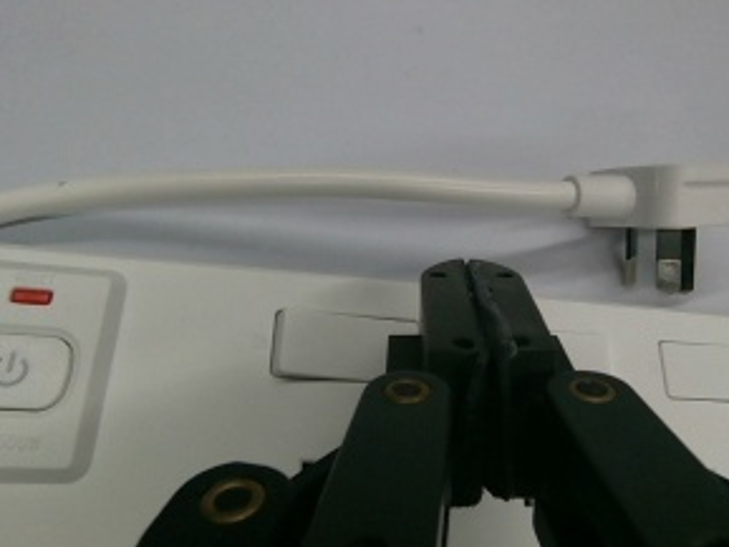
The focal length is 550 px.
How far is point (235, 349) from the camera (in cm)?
10.7
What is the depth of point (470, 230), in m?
0.158
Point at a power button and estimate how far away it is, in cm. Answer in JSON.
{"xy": [11, 369], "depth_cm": 9.4}
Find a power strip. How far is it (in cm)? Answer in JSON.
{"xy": [104, 374], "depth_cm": 9.9}
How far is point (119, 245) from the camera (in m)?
0.134
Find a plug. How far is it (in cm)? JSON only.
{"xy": [689, 195], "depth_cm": 13.6}
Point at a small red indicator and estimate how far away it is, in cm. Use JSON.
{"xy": [36, 296], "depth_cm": 9.9}
